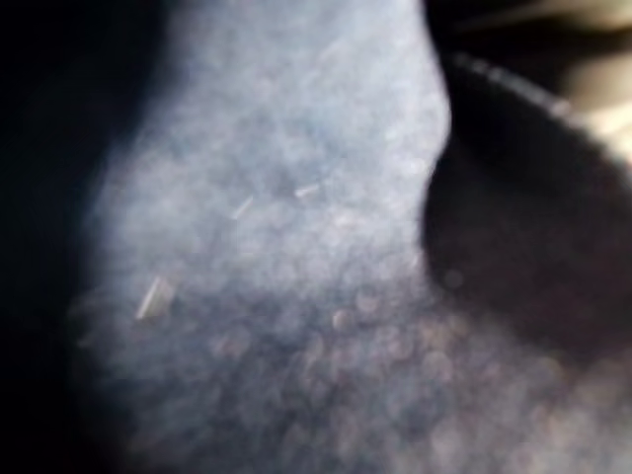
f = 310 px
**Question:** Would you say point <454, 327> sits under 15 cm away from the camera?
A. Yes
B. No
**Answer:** A

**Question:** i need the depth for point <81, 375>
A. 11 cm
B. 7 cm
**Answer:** B

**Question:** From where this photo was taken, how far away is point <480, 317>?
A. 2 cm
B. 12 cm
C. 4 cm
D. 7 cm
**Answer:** D

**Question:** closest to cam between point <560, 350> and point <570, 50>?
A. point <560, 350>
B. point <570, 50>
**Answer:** A

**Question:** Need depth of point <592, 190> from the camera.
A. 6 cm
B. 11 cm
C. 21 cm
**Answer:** A

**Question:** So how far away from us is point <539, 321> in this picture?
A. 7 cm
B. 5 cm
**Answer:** A

